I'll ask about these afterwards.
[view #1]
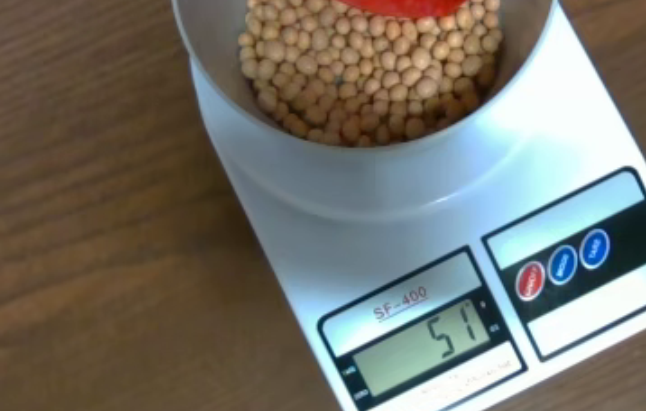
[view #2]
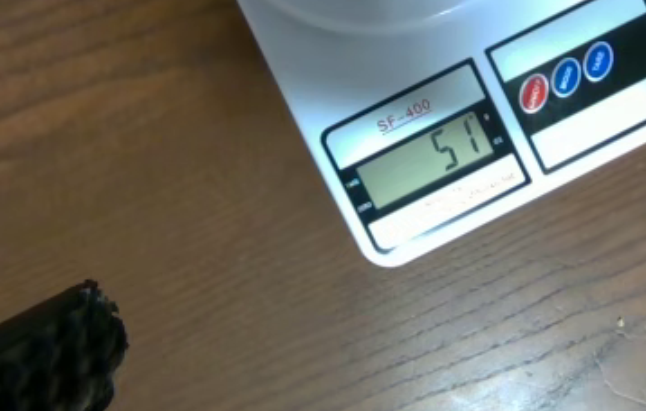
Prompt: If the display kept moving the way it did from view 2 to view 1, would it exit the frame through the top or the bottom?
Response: the bottom

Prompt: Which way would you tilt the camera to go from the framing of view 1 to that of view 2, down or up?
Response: down

